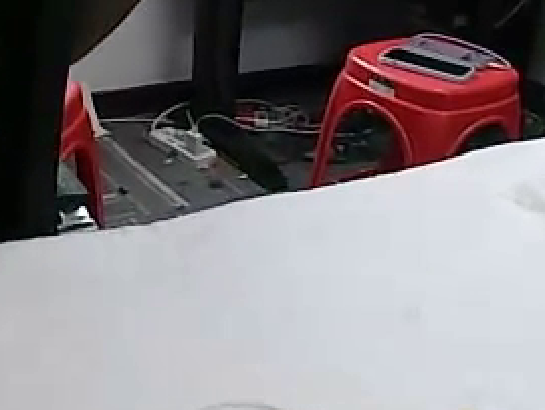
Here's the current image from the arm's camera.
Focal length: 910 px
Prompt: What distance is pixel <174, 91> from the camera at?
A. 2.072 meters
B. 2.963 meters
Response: A. 2.072 meters

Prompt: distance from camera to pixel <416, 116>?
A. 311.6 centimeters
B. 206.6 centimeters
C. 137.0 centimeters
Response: C. 137.0 centimeters

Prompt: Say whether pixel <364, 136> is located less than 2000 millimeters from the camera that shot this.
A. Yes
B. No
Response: A. Yes

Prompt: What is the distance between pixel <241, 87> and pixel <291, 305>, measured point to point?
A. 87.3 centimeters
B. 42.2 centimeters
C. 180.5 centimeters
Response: C. 180.5 centimeters

